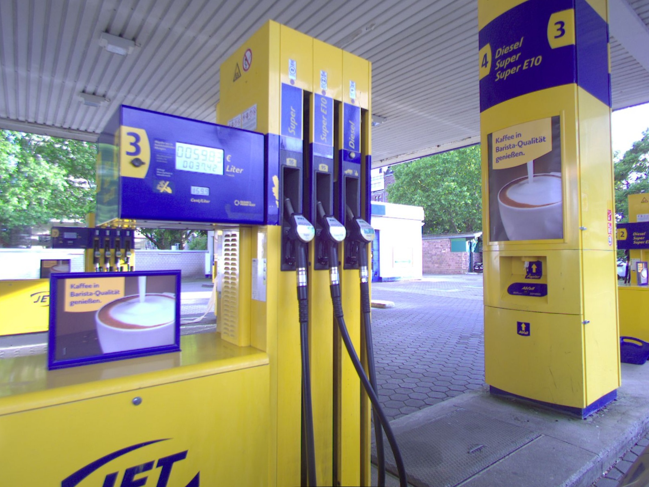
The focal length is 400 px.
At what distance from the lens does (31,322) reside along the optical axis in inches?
267

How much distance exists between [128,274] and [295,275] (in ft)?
42.0

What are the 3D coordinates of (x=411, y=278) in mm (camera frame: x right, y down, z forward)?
(5444, 2073, 24736)

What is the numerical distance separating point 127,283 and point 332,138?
739 cm

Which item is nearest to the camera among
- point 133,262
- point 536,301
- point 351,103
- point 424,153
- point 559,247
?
point 351,103

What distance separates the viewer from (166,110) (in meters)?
1.42

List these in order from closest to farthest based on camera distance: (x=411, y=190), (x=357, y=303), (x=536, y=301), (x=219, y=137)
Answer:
(x=219, y=137)
(x=357, y=303)
(x=536, y=301)
(x=411, y=190)

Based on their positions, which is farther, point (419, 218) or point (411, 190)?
point (411, 190)

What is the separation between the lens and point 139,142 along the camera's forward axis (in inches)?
54.4

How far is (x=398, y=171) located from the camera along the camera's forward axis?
41157 millimetres

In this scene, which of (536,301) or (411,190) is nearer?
(536,301)

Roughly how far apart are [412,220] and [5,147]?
28.7m

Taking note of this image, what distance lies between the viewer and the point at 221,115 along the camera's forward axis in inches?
53.9

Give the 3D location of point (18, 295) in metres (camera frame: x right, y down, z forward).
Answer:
(-4.89, 0.80, 6.70)

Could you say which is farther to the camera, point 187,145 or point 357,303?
point 357,303

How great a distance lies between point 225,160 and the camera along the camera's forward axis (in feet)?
5.10

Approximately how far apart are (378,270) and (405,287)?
4.06m

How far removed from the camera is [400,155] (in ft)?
44.4

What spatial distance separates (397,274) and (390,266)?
0.81 m

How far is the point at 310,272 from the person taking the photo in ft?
66.5

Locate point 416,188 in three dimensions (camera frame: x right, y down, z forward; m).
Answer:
(9.11, -5.27, 39.43)

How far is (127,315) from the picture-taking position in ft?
26.1

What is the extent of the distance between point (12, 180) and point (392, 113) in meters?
36.3
